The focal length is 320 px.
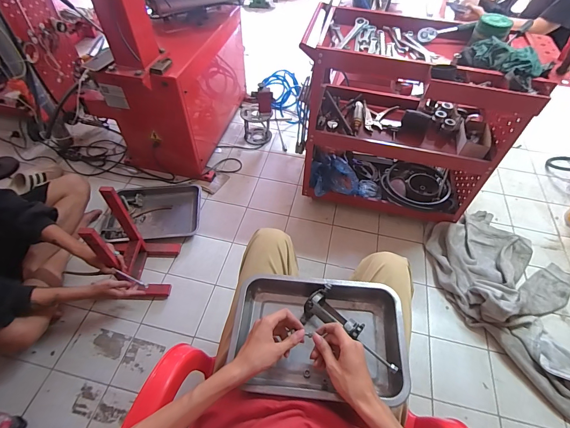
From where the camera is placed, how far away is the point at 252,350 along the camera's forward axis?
1.658 feet

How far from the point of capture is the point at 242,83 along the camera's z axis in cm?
225.1

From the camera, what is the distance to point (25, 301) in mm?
984

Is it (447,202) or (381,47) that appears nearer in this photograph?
(381,47)

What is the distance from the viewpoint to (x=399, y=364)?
0.556 m

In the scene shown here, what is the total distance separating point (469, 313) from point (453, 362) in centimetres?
20.2

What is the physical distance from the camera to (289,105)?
7.069 feet

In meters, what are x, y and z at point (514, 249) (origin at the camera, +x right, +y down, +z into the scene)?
(1.047, 0.163, 1.441)

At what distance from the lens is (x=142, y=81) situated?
125.5 centimetres

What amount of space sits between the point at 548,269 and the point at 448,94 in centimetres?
89.5

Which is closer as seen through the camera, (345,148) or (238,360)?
(238,360)

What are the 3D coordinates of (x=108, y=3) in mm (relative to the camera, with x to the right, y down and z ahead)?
(-587, -698, 1050)

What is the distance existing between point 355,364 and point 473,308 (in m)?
0.948

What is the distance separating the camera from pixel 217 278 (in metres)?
1.325

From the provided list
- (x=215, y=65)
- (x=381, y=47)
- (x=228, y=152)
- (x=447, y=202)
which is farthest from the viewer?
(x=215, y=65)

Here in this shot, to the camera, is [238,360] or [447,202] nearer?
[238,360]

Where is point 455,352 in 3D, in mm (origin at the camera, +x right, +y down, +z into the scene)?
(625, 508, 1161)

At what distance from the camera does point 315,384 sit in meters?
0.585

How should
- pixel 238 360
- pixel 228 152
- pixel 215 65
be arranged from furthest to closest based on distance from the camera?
1. pixel 215 65
2. pixel 228 152
3. pixel 238 360

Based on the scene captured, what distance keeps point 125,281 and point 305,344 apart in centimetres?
77.7

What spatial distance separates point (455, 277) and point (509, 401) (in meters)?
0.448

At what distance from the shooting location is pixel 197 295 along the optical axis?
1267 millimetres

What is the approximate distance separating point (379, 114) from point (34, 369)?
5.494 feet
